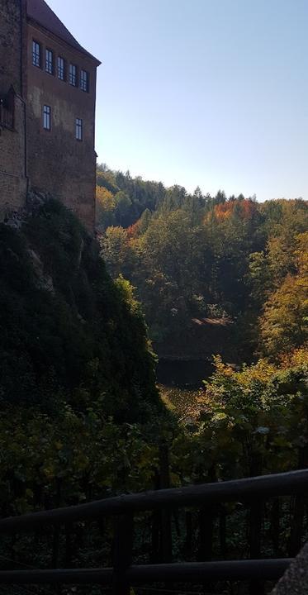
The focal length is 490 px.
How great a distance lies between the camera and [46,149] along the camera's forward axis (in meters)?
26.3

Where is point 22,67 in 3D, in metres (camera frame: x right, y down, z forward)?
(-6.32, -11.07, 23.50)

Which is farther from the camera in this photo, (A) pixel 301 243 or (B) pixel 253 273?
(B) pixel 253 273

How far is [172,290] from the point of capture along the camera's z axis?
59250mm

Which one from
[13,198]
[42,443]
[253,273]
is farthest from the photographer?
[253,273]

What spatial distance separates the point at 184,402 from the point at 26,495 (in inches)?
1252

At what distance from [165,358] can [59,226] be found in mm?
33370

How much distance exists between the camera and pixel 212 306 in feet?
204

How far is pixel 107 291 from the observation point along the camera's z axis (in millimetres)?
25969

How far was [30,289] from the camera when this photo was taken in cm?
2030

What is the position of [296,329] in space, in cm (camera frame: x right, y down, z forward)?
(1147, 255, 3919)

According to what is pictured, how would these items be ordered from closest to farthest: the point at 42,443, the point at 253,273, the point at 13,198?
the point at 42,443
the point at 13,198
the point at 253,273

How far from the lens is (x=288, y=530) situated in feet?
16.8

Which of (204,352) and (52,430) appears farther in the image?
(204,352)

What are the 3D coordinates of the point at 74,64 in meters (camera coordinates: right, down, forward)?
(-4.53, -13.29, 27.91)

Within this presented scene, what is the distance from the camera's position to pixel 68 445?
740 cm

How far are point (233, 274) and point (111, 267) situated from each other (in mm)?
16768

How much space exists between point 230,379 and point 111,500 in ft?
75.8

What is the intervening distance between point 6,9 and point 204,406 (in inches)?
904

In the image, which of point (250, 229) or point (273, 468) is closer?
point (273, 468)

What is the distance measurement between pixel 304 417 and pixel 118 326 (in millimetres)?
20065

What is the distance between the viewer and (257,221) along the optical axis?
261ft

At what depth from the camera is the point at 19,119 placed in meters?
22.7
